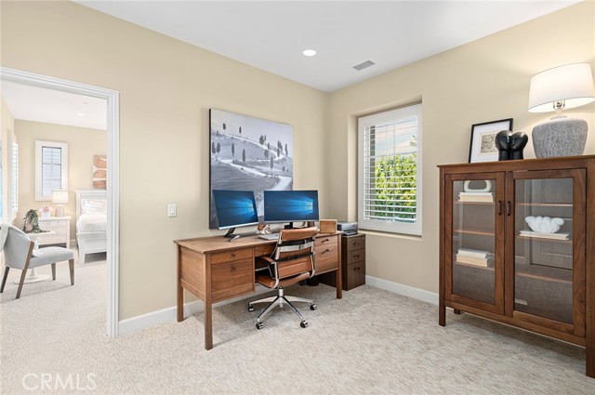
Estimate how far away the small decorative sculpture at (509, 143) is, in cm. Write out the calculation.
Edge pixels: (494, 141), (528, 141)
Actual size ≈ 27.9 cm
Size in the image = 528 - 494 = 34 px
Focal length ≈ 260 px
Depth = focal length × actual size / size in the image = 260 × 27.9 / 34 = 213.4 cm
